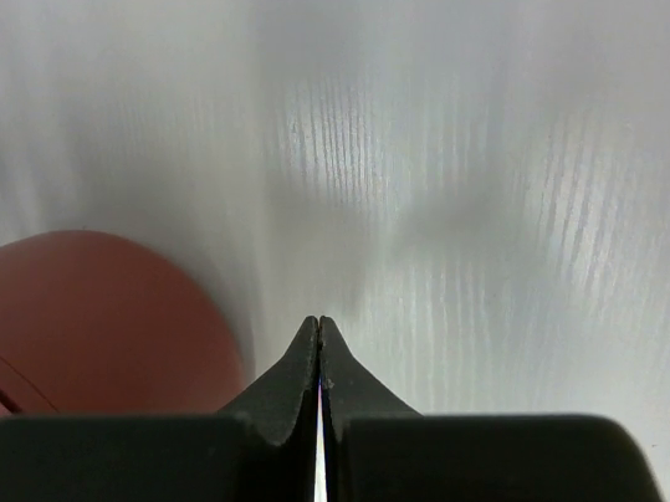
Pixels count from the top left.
Prompt: Compute the depth of pixel (495, 380) in camera coordinates.
a. 18.9 cm
b. 27.3 cm
Response: a.

Prompt: Find out if pixel (243, 408) is farther than 20 cm from the camera
a. Yes
b. No
Response: b.

Prompt: From the camera's point of view, is pixel (543, 196) or pixel (236, 225) farther away?
a. pixel (236, 225)
b. pixel (543, 196)
Response: a.

Prompt: Could you estimate how far pixel (504, 310) is from the camera?
a. 17.8 cm
b. 29.2 cm
Response: a.

Prompt: how far apart pixel (205, 42) and pixel (495, 380)
a. 8.9 cm
b. 16.8 cm
Response: b.

Prompt: In this picture, how far from the camera is pixel (479, 336)?
a. 18.4 cm
b. 33.6 cm
c. 61.4 cm
Response: a.

Prompt: What's the depth to pixel (205, 42)?
a. 51.1 cm
b. 25.3 cm
c. 35.9 cm
d. 17.8 cm
Response: d.

